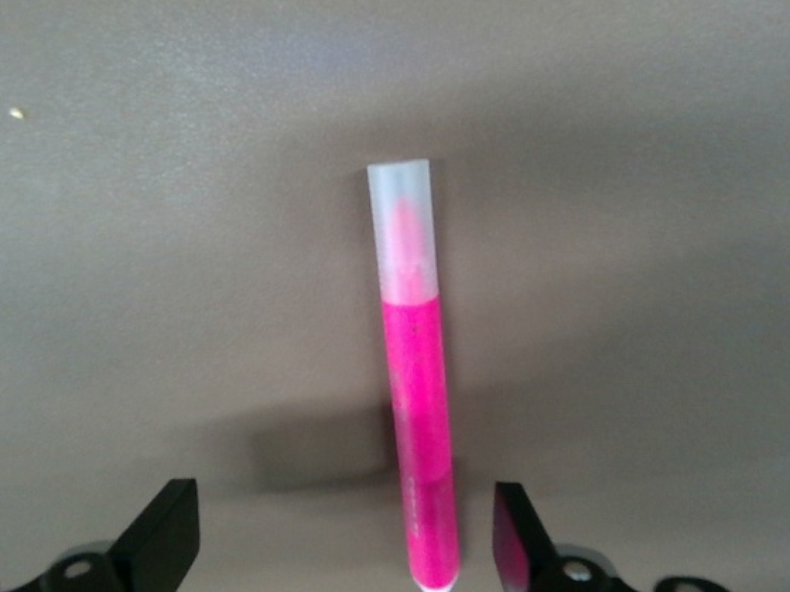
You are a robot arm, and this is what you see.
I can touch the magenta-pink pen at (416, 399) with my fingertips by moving eighteen millimetres right, thirty-four millimetres up and eleven millimetres back.
